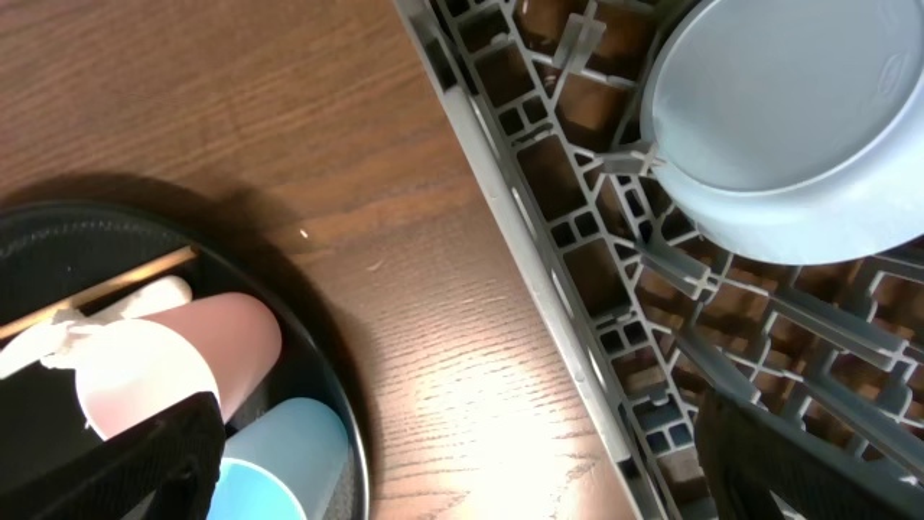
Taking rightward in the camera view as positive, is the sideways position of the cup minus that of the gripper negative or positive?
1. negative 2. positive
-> 1.
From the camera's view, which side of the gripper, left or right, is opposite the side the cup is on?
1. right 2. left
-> 1.
